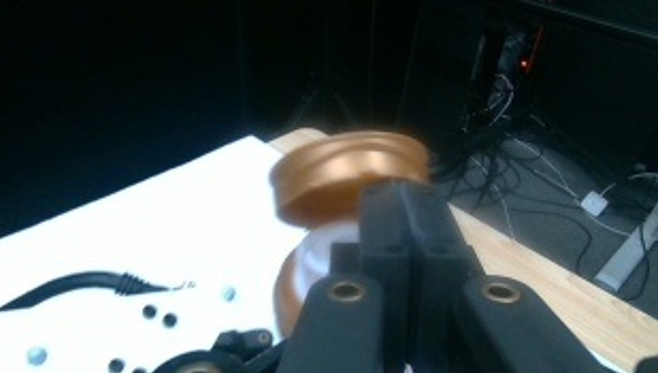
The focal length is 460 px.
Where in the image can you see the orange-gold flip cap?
(350, 173)

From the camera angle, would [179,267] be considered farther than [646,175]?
No

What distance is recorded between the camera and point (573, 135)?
172.2 cm

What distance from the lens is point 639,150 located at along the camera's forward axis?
1.46 m

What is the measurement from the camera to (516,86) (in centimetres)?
180.7

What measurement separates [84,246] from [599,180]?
5.584 ft

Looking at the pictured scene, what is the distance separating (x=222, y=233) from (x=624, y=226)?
1508 mm

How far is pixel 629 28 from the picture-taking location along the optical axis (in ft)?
2.74

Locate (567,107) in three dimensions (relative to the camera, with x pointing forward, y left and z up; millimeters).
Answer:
(1731, -923, 305)

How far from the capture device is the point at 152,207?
0.49 meters

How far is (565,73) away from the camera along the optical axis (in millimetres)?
1711

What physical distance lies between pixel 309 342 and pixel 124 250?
421 millimetres

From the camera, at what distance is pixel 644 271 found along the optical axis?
1348 millimetres

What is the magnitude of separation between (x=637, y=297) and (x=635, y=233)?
0.855 ft

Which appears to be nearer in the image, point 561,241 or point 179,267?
point 179,267

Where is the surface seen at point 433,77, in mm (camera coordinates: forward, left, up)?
(1555, -356, 368)

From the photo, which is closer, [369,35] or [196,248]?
[196,248]

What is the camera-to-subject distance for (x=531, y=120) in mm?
1921
